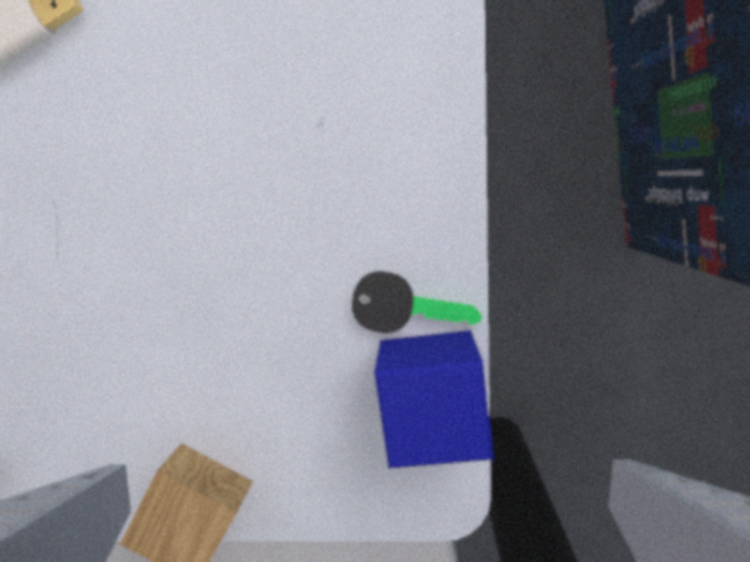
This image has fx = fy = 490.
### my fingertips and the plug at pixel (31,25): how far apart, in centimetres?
It's 16.1 centimetres.

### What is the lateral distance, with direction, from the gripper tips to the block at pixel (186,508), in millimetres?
62 millimetres to the left, roughly.

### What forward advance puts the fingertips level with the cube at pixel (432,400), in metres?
0.035 metres in the pointing direction.

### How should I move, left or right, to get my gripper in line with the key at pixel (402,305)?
Right, I think.

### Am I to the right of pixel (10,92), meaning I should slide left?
yes

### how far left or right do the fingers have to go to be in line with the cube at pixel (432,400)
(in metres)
For the cube at pixel (432,400): 0.017 metres to the right.

